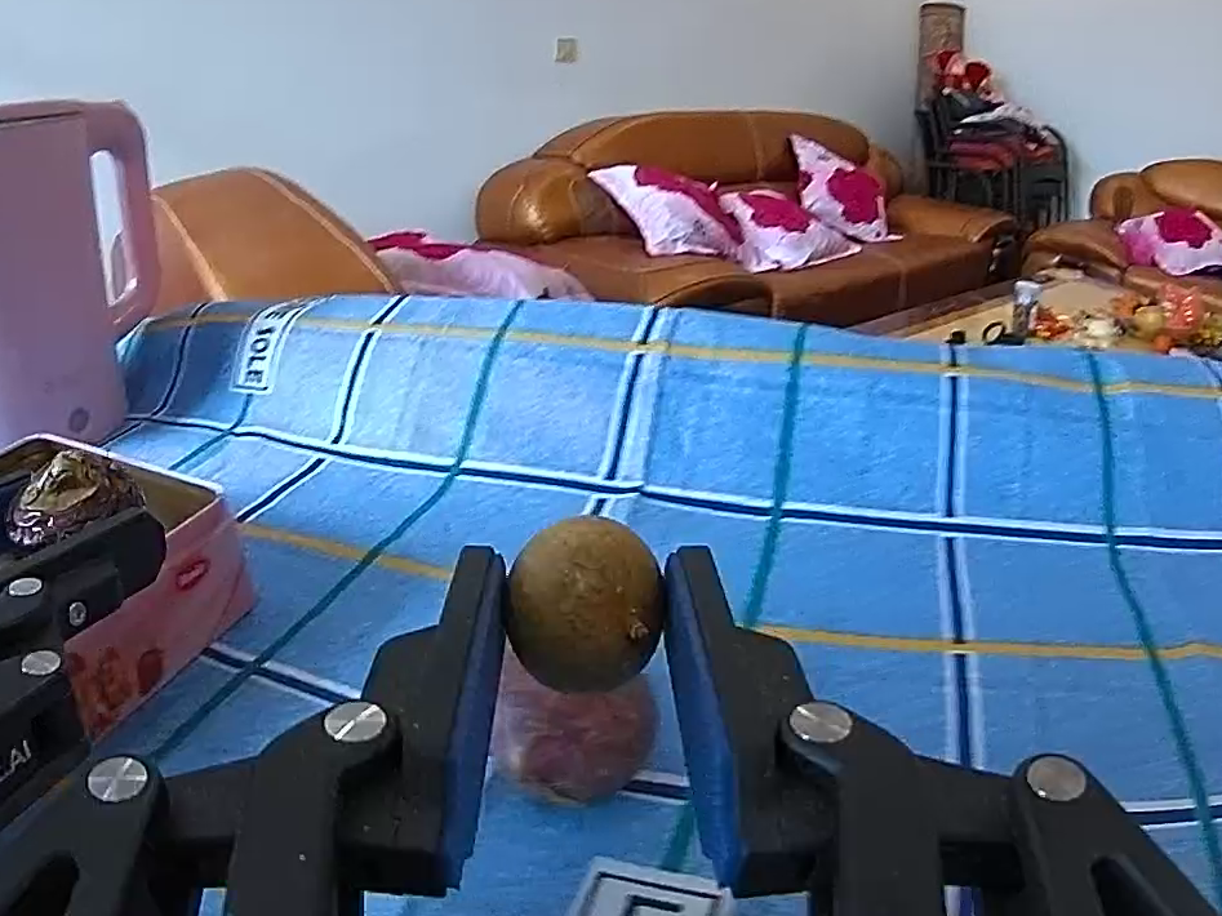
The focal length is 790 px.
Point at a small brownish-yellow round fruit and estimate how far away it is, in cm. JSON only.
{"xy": [585, 603], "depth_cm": 10.9}
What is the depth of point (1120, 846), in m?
0.049
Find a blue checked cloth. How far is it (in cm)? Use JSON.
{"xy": [1008, 556], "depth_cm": 28.8}
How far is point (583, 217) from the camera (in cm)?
237.9
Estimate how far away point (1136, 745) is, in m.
0.180
